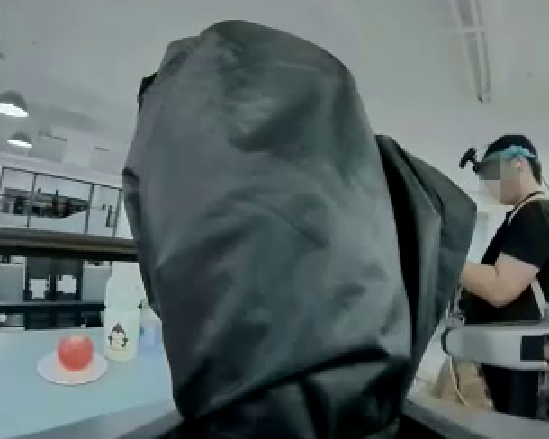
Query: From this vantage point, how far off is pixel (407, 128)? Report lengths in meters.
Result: Approximately 3.681 m.
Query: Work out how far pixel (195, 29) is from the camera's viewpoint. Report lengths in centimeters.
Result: About 321.1 cm.
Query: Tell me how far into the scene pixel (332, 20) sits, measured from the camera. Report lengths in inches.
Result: It's 110.2 in away.
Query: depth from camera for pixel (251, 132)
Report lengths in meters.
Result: 0.092 m, roughly.
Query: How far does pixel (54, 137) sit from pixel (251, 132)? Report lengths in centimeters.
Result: Straight line: 655.0 cm.
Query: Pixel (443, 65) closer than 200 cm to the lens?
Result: Nope
